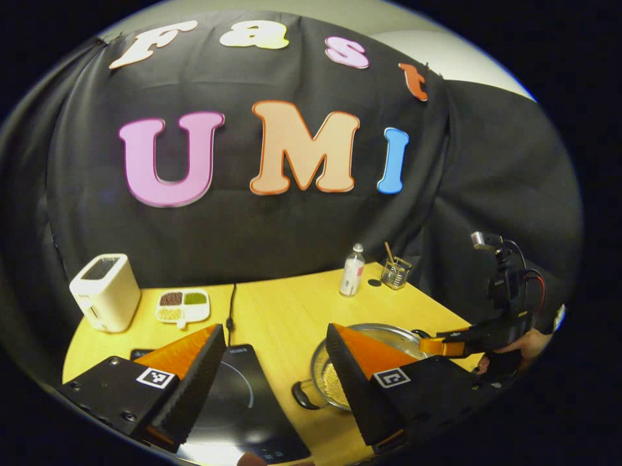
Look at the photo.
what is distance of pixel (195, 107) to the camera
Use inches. 14.7 in
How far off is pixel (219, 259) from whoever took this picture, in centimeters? 58.0 cm
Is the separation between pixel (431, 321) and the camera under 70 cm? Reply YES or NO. YES
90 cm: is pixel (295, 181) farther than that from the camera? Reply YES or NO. NO
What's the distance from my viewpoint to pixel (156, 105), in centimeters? 32.5 cm
